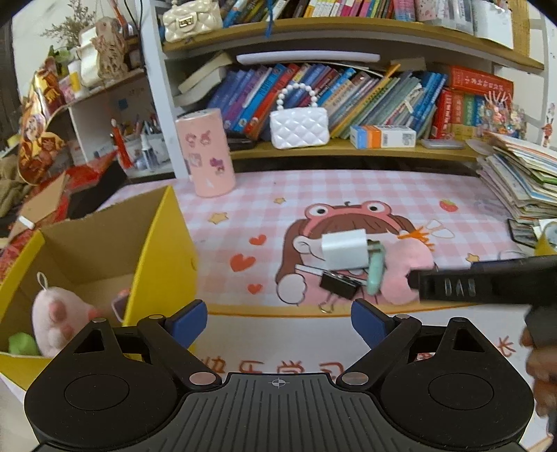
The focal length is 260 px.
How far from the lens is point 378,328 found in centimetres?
10.4

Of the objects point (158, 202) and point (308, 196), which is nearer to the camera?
point (158, 202)

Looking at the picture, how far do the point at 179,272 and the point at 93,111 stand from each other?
812 mm

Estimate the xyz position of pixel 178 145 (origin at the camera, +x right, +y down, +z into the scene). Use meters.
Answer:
(-0.237, -0.219, 0.542)

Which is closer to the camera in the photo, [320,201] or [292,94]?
[320,201]

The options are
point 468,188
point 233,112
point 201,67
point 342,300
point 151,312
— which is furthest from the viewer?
point 233,112

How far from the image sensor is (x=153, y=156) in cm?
66.1

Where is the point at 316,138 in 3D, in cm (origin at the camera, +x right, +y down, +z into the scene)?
(7.7, -21.5, 52.0)

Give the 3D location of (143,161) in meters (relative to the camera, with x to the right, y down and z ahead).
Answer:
(-0.407, -0.232, 0.672)

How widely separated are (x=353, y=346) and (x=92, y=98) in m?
0.999

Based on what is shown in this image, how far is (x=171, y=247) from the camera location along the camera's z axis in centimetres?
24.1

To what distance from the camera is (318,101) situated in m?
0.515

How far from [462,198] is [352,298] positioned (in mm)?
332

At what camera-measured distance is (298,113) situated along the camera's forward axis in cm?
49.3

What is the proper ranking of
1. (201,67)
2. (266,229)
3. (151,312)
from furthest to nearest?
(201,67)
(266,229)
(151,312)

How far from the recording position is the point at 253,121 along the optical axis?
0.568m

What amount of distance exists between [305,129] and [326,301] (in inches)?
14.99

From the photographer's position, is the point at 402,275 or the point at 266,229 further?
the point at 266,229

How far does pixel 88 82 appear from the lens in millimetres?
380

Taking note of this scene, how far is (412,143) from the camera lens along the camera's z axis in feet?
1.636

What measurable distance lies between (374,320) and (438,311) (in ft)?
0.605

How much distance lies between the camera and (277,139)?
0.520 m

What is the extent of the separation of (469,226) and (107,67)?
79.7 cm
